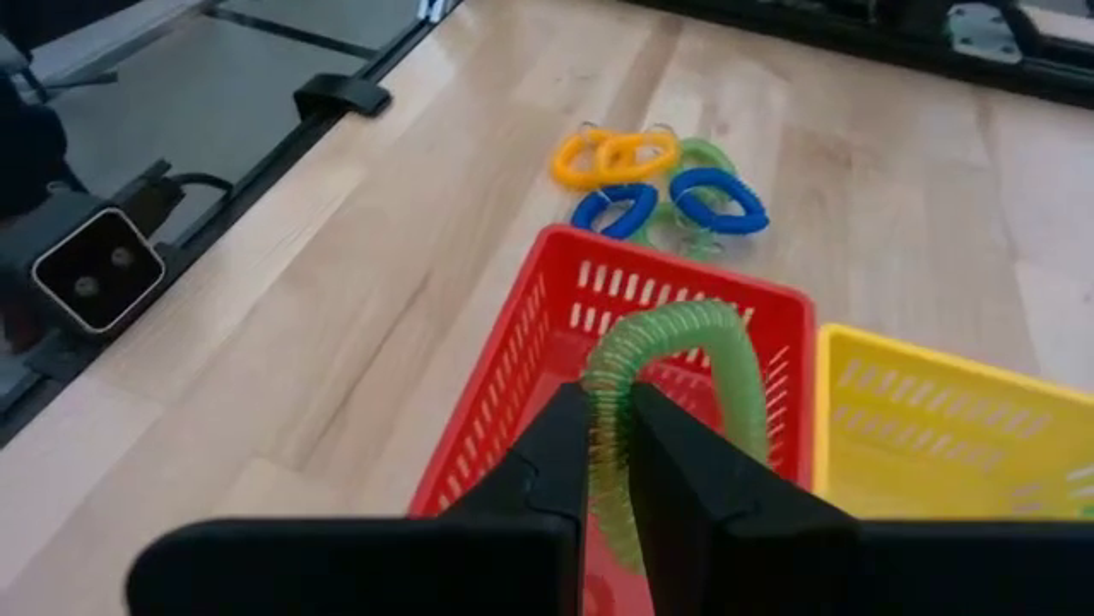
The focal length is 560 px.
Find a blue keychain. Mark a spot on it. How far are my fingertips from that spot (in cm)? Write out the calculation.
Where the fingertips would meet: pixel (606, 407), depth ≈ 10.9 cm
Blue keychain: pixel (705, 177), depth ≈ 30.6 cm
Ahead = object depth − fingertip depth = 30.6 − 10.9 = 19.7 cm
Right of the fingertips ≈ 7.4 cm
Down from the fingertips ≈ -9.4 cm
Straight-line distance = √(ahead² + right² + down²) = √(19.7² + 7.4² + (-9.4)²) = 23.0 cm
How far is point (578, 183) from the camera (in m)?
0.317
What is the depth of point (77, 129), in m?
1.591
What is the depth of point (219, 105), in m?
1.699
